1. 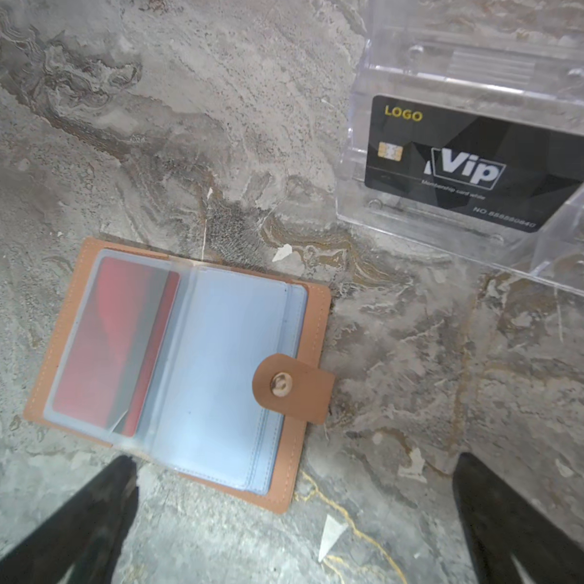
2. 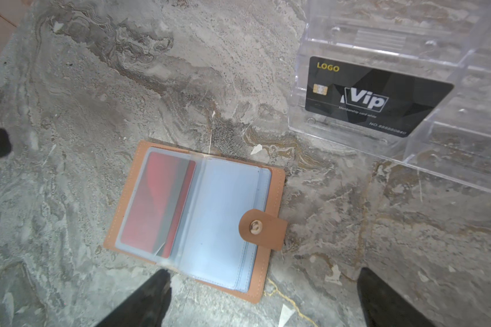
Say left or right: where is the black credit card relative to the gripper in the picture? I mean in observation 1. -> right
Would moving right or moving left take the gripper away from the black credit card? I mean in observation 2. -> left
